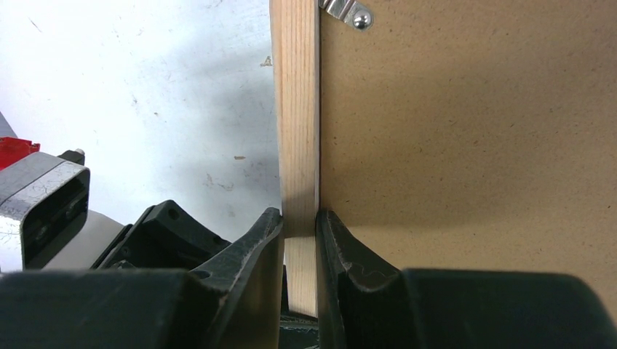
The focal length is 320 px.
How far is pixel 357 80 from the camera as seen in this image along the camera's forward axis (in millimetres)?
129

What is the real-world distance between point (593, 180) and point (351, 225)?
0.114 m

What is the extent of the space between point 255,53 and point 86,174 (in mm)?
134

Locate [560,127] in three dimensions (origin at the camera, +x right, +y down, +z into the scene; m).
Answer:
(0.110, -0.020, 0.135)

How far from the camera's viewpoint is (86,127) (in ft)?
1.202

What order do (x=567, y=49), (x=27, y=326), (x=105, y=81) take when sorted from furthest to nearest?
(x=105, y=81) → (x=567, y=49) → (x=27, y=326)

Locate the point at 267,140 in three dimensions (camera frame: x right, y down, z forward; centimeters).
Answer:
(-3.2, -2.7, 26.1)

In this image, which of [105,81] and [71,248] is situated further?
[105,81]

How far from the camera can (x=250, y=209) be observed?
0.310 metres

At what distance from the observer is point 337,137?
0.142 meters

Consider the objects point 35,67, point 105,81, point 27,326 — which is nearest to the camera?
point 27,326

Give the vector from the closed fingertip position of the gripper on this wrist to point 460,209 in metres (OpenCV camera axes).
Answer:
(0.080, 0.000, 0.007)

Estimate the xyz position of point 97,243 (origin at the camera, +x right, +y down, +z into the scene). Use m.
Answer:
(-0.117, 0.039, 0.176)

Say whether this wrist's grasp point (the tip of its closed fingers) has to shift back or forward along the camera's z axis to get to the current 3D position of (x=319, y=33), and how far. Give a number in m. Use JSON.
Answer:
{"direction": "back", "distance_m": 0.029}

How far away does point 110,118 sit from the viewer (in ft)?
1.106

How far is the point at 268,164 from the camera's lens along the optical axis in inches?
10.72

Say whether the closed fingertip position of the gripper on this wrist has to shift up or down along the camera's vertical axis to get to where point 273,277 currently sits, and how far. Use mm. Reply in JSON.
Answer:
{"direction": "down", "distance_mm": 20}

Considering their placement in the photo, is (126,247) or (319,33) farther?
(126,247)

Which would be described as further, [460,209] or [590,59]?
[460,209]

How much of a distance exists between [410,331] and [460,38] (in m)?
0.118

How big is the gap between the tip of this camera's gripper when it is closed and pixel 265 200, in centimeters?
15.0

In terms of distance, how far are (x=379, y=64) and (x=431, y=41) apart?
21mm

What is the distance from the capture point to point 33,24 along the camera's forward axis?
31.8 centimetres

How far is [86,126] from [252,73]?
0.252 m

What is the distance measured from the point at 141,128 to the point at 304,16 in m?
0.269

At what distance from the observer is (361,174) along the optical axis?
15.0 cm

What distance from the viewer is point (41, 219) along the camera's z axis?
13.3 cm
